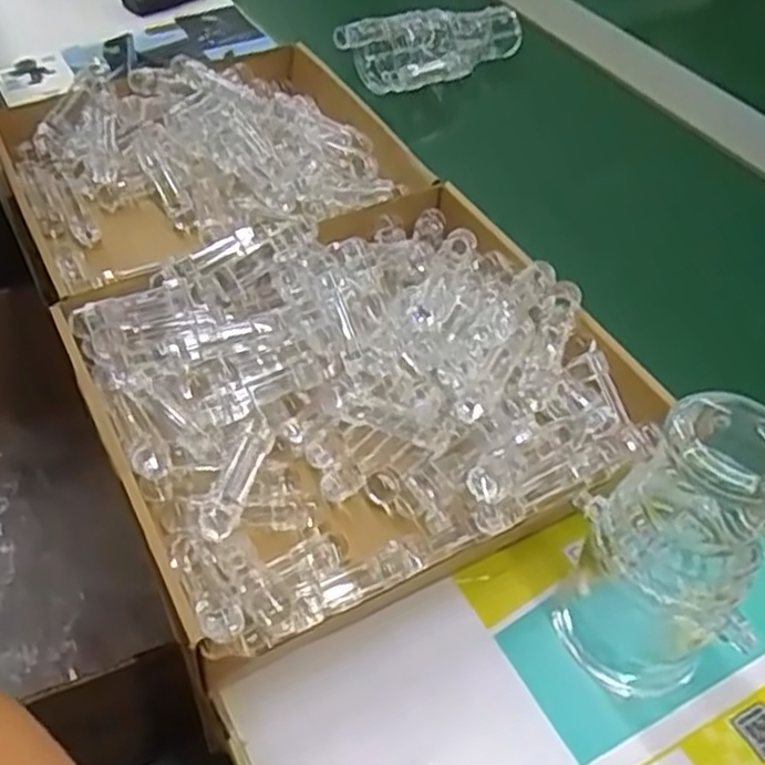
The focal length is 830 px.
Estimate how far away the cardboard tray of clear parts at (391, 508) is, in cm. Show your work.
Opposite edges: (148, 545), (621, 346)
Real size ≈ 33.0 cm
Size in the image = √((621 - 148)² + (545 - 346)²) = 513 px
Distance = focal length · real size / size in the image = 830 · 33.0 / 513 = 53.4 cm
